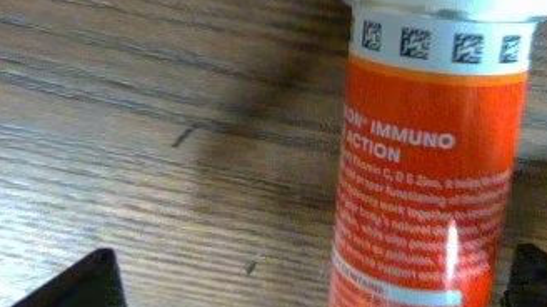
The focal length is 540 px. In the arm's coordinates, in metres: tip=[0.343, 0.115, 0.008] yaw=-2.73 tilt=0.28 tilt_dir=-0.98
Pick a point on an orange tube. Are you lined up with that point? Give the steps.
Orange tube: at (427, 219)
Spot straight below the gripper: (316, 274)
Offset right in the picture ≈ 0.017 m
Offset up in the picture ≈ 0.017 m
Picture right, in the arm's axes = (cos(yaw), sin(yaw)) = (cos(-2.73), sin(-2.73)) = (-0.916, -0.400)
Picture up, in the arm's axes = (-sin(yaw), cos(yaw)) = (0.400, -0.916)
Move = offset right × picture right + offset up × picture up = 0.017 × (-0.916, -0.400) + 0.017 × (0.400, -0.916) = (-0.009, -0.022) m
Target = tip + move = (0.343, 0.115) + (-0.009, -0.022) = (0.334, 0.093) m
Distance to move = √((-0.009)² + (-0.022)²) = 0.024 m
Lined up (within 0.02 m)? 0.024 ≥ 0.02, so no
